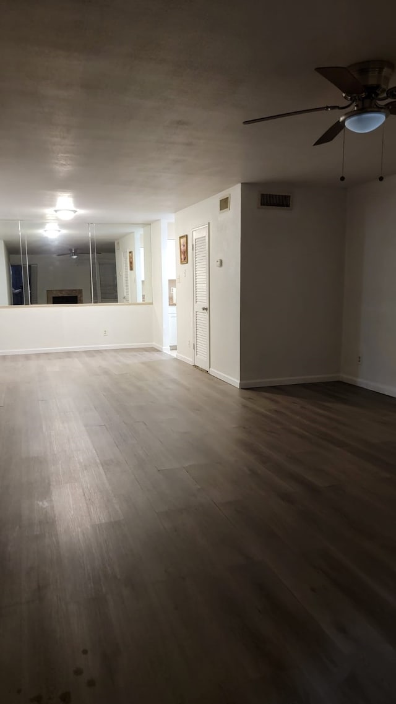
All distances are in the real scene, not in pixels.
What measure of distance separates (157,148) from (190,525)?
2.91 metres

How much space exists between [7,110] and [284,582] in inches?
121

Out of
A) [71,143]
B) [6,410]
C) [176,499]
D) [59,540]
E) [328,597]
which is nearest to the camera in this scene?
[328,597]

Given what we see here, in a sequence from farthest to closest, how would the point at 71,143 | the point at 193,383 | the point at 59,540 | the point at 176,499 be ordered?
the point at 193,383 > the point at 71,143 > the point at 176,499 > the point at 59,540

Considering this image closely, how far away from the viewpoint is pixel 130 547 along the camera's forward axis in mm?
2301

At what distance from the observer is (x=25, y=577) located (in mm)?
2072

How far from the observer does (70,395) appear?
5461 mm

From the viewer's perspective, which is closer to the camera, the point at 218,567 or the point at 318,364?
the point at 218,567

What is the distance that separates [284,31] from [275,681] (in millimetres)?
2545

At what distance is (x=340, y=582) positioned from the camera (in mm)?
2041

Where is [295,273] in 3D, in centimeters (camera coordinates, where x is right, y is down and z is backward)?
(117, -95, -573)

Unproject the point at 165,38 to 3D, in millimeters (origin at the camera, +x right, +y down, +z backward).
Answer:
(-146, -1411, -2150)

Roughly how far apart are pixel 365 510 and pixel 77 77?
2815 mm

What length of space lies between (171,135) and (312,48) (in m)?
1.47

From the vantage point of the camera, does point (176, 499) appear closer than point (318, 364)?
Yes

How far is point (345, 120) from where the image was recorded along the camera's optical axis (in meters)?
2.60

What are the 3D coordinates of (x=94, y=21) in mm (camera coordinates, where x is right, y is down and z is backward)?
(-432, -1385, -2004)

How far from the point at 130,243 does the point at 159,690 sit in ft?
27.4

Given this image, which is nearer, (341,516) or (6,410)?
(341,516)

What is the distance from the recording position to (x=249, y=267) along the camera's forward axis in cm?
552

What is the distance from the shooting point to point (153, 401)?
517 cm

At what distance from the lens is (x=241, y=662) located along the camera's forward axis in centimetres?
160

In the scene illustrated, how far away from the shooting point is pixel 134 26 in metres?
2.05
